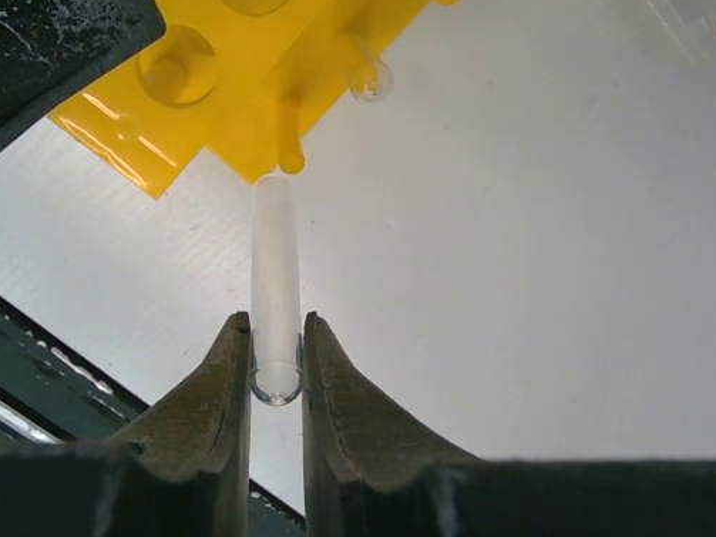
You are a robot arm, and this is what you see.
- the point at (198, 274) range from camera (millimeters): 285
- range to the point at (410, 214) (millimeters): 285
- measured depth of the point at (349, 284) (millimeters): 298
